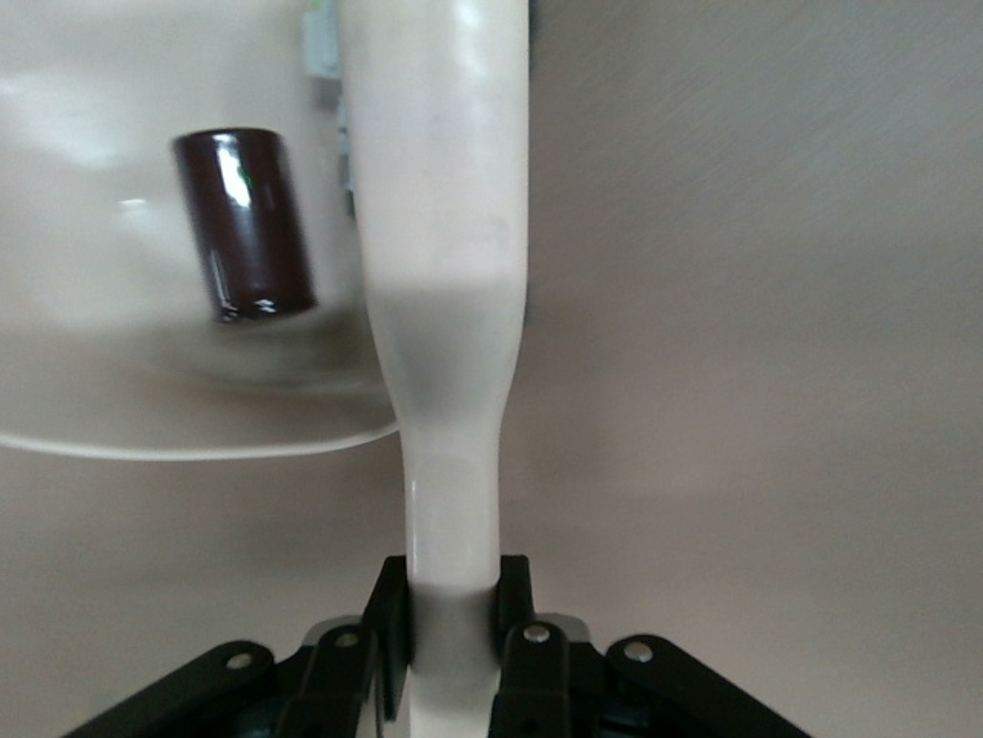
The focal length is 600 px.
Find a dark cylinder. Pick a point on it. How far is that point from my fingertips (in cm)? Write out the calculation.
Where the fingertips would meet: at (456, 588), depth ≈ 16.4 cm
Dark cylinder: at (234, 169), depth ≈ 16.7 cm
Forward = object depth - fingertip depth = 16.7 - 16.4 = 0.3 cm
Right of the fingertips ≈ -6.3 cm
Down from the fingertips ≈ -11.7 cm
Distance = √(forward² + right² + down²) = √(0.3² + (-6.3)² + (-11.7)²) = 13.3 cm
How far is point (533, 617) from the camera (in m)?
0.126
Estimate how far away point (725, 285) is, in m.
0.174
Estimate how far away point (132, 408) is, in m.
0.200
